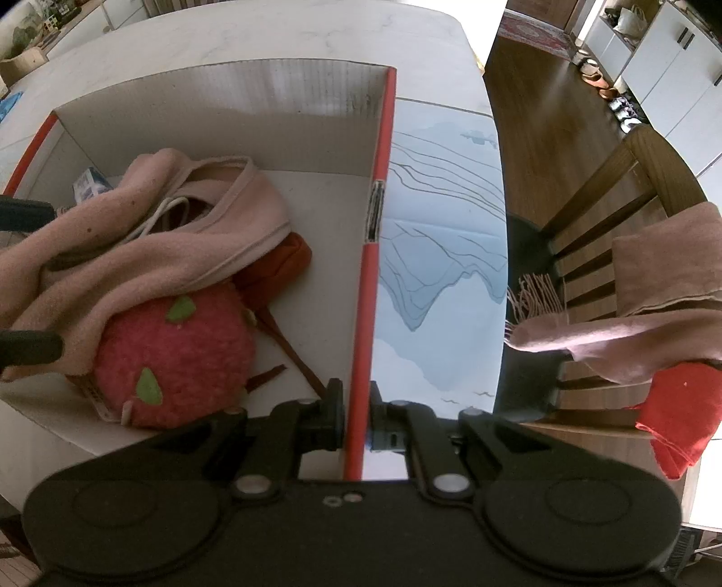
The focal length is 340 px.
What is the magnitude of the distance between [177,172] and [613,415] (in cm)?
56.6

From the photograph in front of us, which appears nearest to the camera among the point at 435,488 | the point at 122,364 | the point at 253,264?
the point at 435,488

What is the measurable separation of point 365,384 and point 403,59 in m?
0.372

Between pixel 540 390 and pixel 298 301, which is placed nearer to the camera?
pixel 298 301

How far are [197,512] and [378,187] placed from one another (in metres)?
0.110

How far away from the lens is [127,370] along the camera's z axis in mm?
125

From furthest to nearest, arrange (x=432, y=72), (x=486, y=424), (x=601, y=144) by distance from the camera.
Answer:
(x=601, y=144)
(x=432, y=72)
(x=486, y=424)

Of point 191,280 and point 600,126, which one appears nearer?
point 191,280

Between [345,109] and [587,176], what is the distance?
1.568 metres

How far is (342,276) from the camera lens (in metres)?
0.223

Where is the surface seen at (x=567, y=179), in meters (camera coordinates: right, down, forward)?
(0.926, -0.564, 1.176)

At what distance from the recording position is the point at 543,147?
1219 mm

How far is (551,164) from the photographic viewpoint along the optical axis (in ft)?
3.911

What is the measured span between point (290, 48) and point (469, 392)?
0.409 m

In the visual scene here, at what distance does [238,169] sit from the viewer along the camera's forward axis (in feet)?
0.727

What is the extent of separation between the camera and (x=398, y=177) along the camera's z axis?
24.9 centimetres

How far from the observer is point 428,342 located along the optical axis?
21.3cm

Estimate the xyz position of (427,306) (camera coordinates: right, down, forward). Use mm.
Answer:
(47, -1, 220)

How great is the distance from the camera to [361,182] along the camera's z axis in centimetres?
24.2

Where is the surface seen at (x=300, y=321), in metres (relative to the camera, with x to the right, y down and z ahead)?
(-0.036, 0.009, 0.214)

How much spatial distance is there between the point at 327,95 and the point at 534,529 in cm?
21.5

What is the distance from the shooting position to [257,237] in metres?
0.169

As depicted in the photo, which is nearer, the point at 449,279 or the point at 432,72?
the point at 449,279
